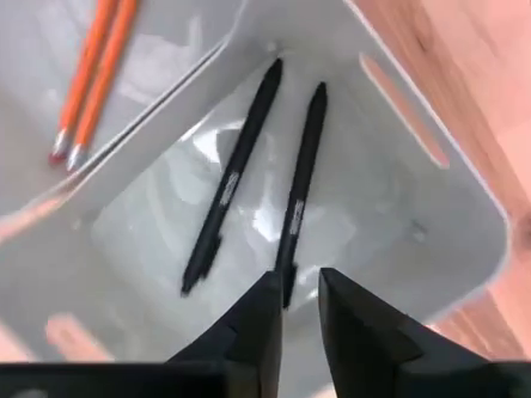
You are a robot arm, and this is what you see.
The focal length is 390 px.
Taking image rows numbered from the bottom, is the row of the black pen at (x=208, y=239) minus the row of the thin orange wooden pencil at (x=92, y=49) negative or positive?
negative
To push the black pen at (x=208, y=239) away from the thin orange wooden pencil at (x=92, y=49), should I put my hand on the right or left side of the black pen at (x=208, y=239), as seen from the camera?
left
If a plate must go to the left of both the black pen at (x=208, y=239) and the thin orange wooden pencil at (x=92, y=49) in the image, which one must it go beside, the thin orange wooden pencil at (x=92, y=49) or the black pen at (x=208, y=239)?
the thin orange wooden pencil
